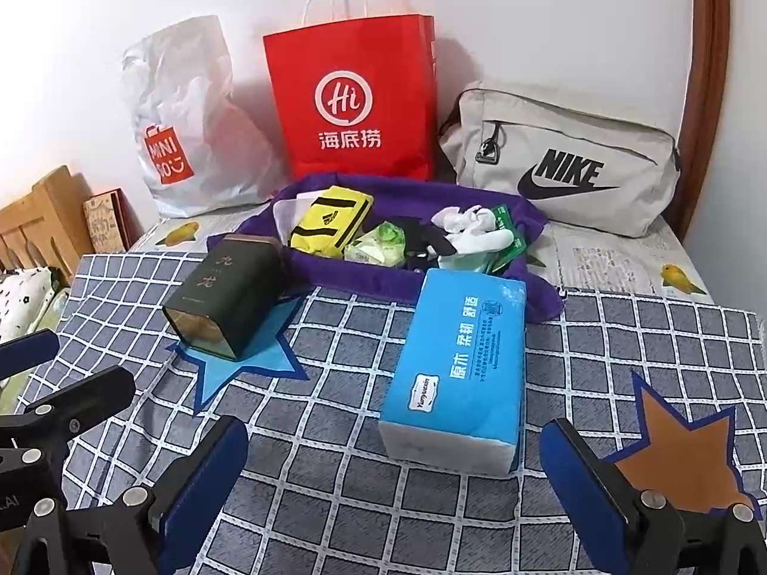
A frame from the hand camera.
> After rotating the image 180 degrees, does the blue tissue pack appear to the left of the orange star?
No.
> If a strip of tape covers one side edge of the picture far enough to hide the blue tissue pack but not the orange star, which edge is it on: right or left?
Left.
